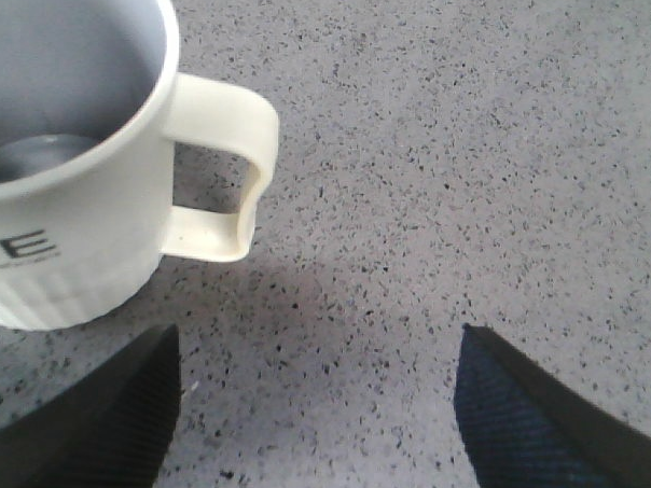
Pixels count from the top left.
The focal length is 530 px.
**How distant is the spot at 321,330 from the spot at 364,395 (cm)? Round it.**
~3 cm

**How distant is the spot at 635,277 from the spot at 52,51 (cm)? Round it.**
~25 cm

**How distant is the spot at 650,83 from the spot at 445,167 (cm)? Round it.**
~15 cm

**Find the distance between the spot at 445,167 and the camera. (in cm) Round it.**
Depth: 25 cm.

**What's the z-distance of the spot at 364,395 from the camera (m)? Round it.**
0.19 m.

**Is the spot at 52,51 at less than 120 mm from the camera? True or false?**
False.

